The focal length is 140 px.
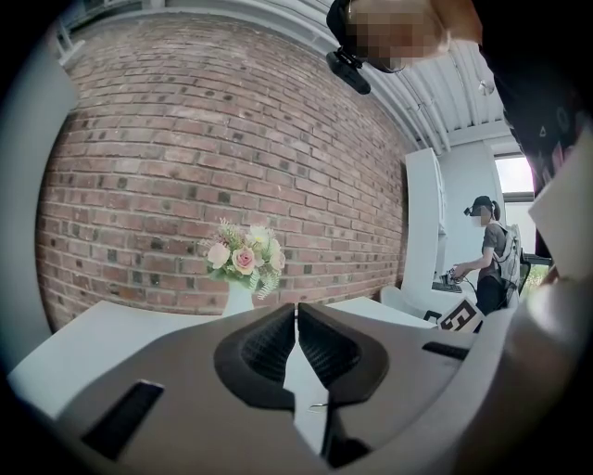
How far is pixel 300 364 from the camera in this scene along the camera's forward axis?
0.27 metres

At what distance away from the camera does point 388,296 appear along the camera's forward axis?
2.685ft

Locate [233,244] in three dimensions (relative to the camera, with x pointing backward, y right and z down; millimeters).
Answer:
(-231, -108, 15)

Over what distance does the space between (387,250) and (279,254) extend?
1010mm

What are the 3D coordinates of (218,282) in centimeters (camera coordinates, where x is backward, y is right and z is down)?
(-43.3, -26.8, 16.0)

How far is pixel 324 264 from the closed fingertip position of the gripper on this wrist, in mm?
566

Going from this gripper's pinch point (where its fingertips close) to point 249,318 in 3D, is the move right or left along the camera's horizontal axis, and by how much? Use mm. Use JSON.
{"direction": "left", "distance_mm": 36}

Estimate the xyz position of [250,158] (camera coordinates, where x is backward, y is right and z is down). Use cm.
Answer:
(-47.1, -17.0, -29.0)

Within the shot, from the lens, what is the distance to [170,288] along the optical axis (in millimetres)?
356

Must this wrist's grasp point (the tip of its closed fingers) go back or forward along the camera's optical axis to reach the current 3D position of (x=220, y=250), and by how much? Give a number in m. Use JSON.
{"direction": "forward", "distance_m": 0.107}

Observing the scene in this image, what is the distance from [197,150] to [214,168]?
91 mm

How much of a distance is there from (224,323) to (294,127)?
733 mm

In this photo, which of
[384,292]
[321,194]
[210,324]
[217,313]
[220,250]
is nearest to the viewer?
[210,324]

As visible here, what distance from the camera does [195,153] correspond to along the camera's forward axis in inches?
14.85

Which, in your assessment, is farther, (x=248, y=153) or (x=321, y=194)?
(x=321, y=194)

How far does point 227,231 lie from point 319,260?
0.48 m

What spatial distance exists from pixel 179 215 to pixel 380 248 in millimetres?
1118

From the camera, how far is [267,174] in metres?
0.51

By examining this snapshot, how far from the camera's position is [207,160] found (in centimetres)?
39.8

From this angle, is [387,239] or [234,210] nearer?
[234,210]

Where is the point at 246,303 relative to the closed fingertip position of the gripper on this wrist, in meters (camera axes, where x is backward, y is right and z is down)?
(-0.179, -0.122, 0.100)

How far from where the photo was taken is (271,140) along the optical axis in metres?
0.50

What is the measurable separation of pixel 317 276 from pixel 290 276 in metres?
0.14

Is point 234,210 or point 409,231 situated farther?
point 409,231

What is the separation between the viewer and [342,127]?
27.86 inches

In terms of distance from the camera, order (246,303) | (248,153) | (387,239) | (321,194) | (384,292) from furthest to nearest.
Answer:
(387,239), (384,292), (321,194), (248,153), (246,303)

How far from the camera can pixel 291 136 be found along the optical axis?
548mm
